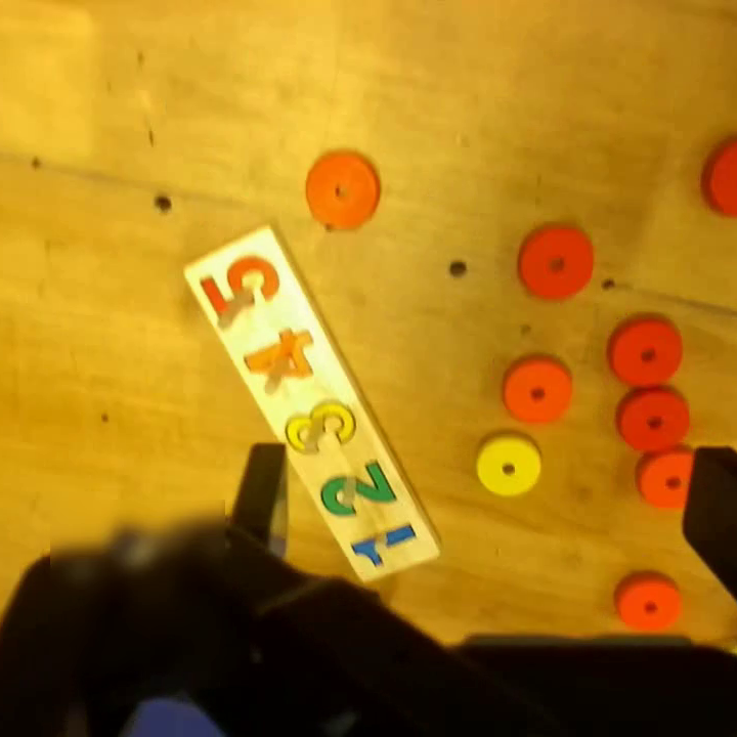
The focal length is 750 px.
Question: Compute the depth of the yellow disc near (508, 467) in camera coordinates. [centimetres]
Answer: ~42.9 centimetres

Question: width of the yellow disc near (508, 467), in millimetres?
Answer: ~36 millimetres

